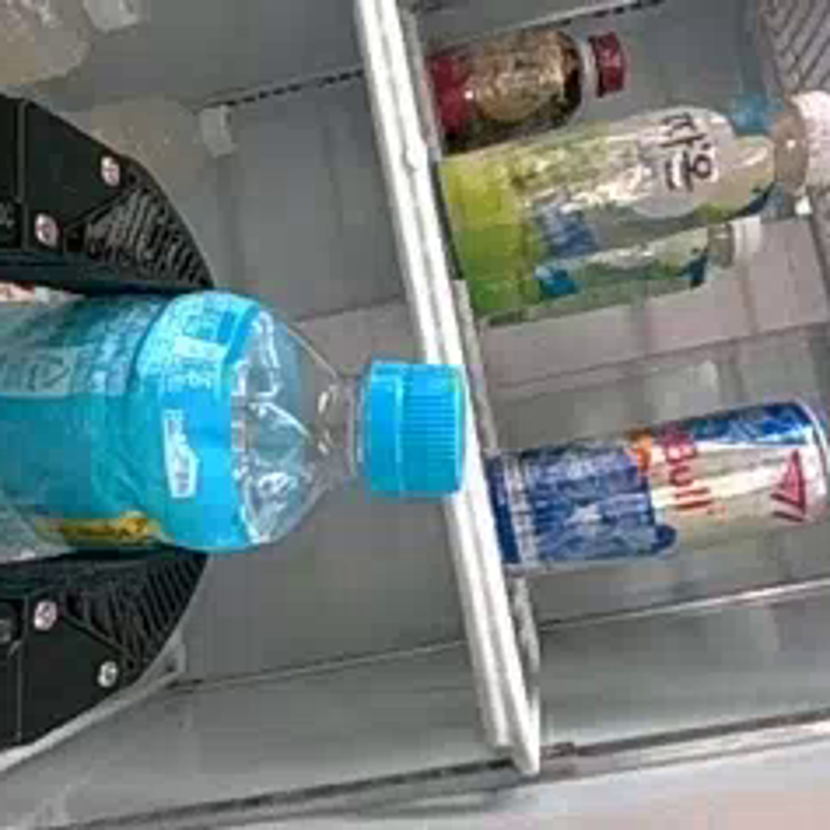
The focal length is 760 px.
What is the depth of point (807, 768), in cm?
24.9
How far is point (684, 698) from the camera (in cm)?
33.5
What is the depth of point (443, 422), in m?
0.170
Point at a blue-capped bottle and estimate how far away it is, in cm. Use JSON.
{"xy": [117, 422], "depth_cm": 15.5}
